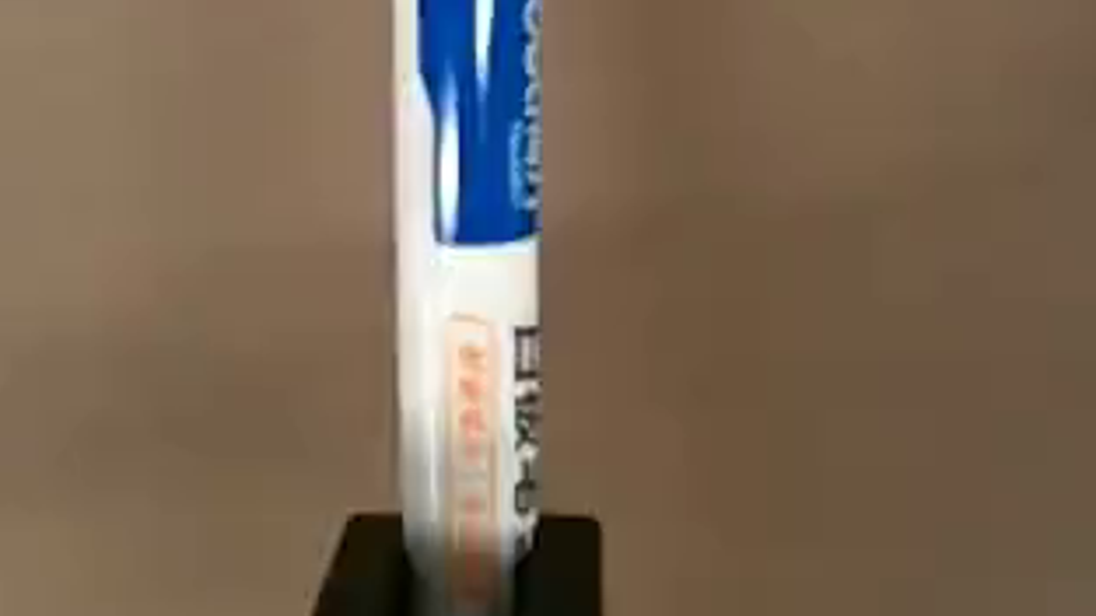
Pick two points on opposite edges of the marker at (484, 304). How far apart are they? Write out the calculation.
Real span ≈ 1.4 cm
Edges: (400, 304), (537, 304)
Span in pixels = 537 − 400 = 137 px
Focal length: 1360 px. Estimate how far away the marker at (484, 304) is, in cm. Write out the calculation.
Distance = focal length × real span / span in pixels = 1360 × 1.4 / 137 = 13.9 cm
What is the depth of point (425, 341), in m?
0.139
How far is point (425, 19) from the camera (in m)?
0.134
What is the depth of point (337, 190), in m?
0.207
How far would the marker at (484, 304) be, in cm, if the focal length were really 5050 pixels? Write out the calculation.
Distance = focal length × real span / span in pixels = 5050 × 1.4 / 137 = 51.6 cm
